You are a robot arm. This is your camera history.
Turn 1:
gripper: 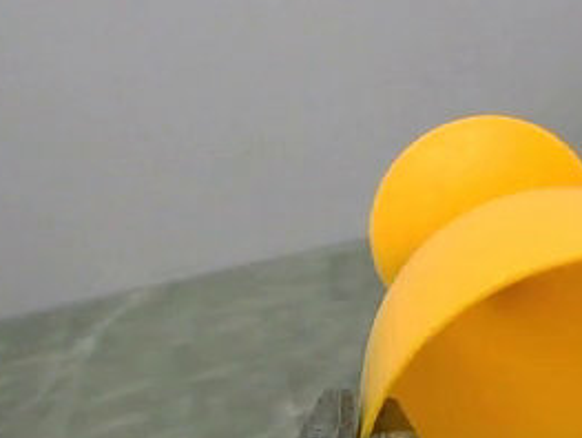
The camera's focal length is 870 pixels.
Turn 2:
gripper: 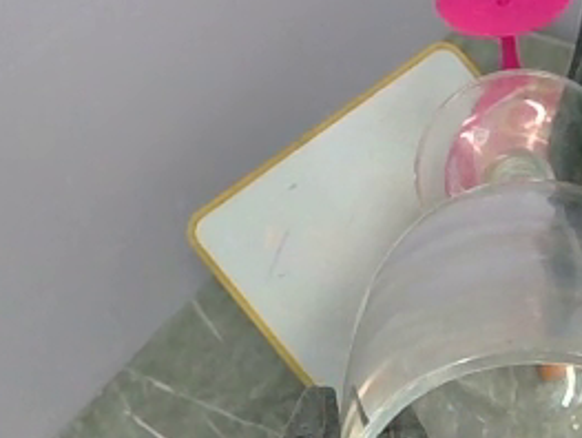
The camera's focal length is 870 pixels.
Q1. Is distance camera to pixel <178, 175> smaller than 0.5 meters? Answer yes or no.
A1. no

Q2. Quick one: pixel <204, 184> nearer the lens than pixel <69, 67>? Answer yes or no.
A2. no

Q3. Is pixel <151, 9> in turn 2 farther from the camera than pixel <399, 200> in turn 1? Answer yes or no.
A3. yes

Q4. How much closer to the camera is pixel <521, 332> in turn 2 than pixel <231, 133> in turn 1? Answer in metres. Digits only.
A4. 0.527

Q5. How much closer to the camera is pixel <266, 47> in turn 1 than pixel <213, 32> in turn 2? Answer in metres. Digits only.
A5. 0.128

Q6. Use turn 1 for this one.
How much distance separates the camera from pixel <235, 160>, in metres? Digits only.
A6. 0.689

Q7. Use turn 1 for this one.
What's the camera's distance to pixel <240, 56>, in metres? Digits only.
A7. 0.620

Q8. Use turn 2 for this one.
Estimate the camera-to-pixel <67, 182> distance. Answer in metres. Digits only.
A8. 0.691

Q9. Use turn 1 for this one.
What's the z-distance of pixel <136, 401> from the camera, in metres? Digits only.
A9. 0.694

